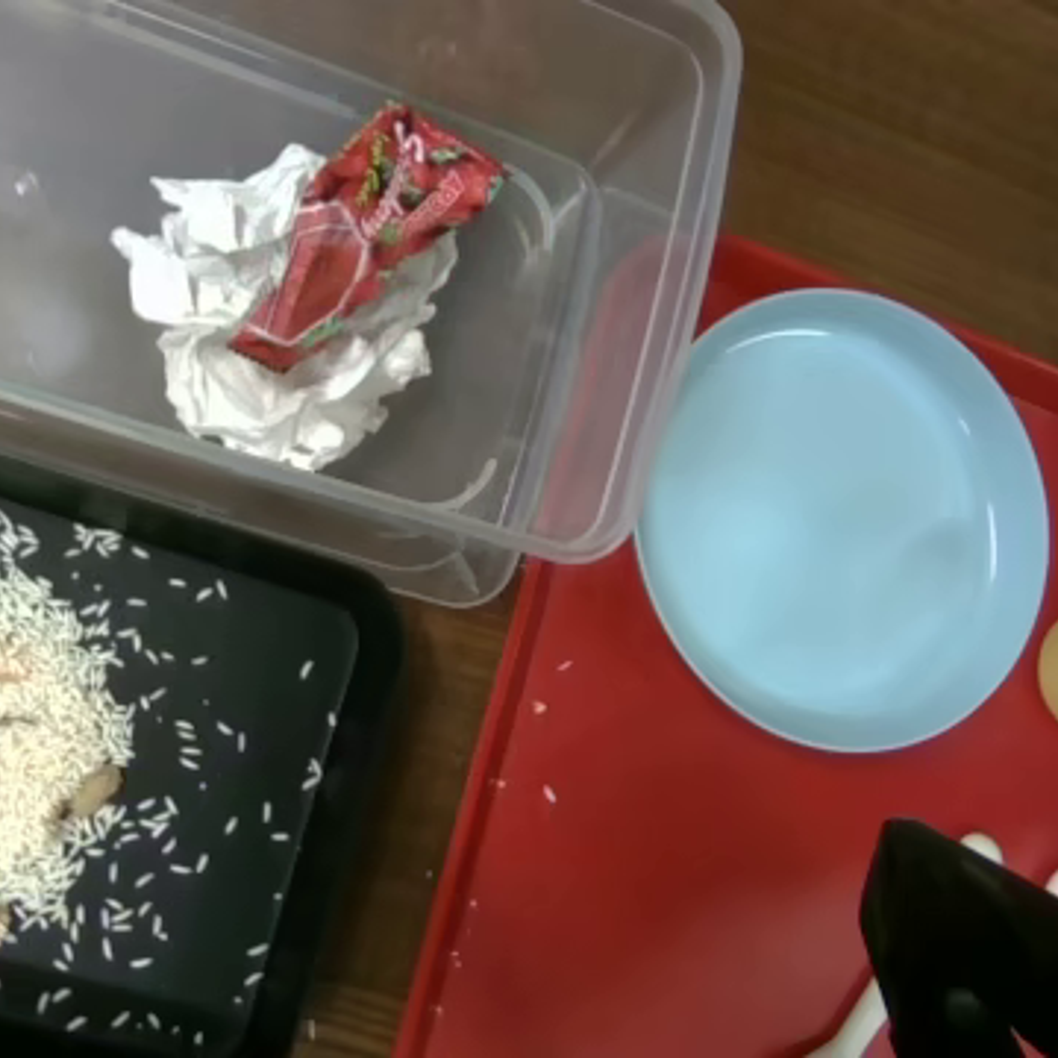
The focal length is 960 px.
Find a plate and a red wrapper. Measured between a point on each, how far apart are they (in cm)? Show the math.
Plate: at (841, 530), depth ≈ 39.4 cm
Red wrapper: at (404, 186), depth ≈ 35.2 cm
Gap across the image ≈ 22.1 cm
Depth gap = 39.4 − 35.2 = 4.2 cm
Straight-line distance = √(gap across the image² + depth gap²) = √(22.1² + 4.2²) = 22.5 cm
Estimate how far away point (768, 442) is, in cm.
39.2
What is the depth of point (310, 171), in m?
0.34
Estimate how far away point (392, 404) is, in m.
0.36
